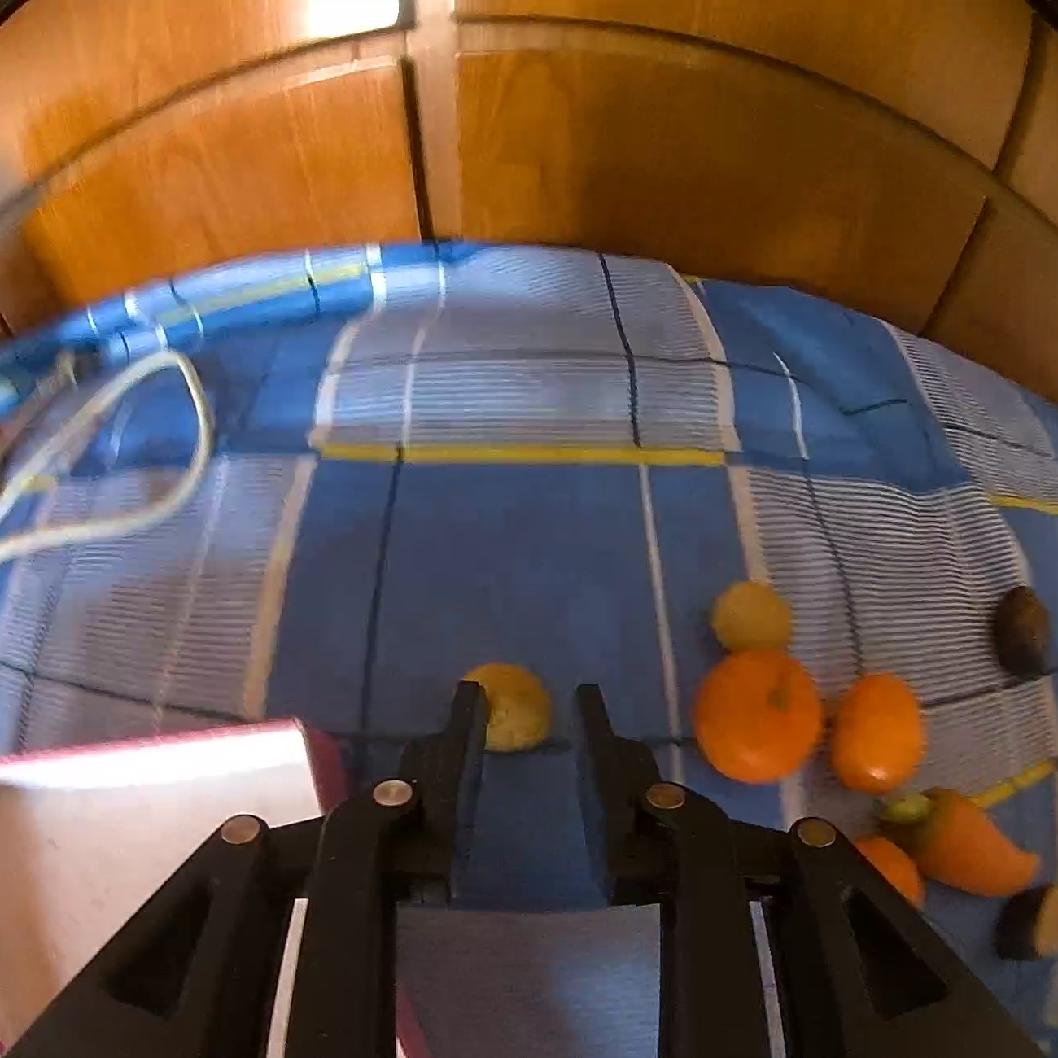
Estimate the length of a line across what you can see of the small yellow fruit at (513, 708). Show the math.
True size ≈ 2.6 cm
Edges: (498, 662), (528, 750)
Apparent size = √((528 − 498)² + (750 − 662)²) = 93 px
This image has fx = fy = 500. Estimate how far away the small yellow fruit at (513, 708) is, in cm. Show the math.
Depth = focal length × true size / apparent size = 500 × 2.6 / 93 = 14.0 cm
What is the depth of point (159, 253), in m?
0.211
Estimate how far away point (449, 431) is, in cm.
19.4
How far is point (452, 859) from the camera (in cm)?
6.7
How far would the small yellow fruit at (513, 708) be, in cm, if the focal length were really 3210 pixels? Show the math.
Depth = focal length × true size / apparent size = 3210 × 2.6 / 93 = 89.7 cm
